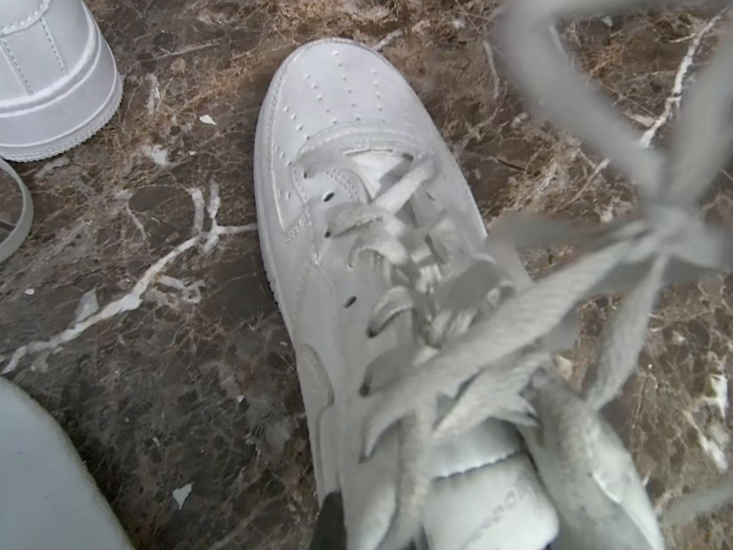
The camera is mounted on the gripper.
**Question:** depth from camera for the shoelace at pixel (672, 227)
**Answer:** roughly 7.2cm

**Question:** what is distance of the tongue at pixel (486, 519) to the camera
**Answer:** roughly 9.4cm

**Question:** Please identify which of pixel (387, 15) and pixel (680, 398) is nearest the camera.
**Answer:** pixel (680, 398)

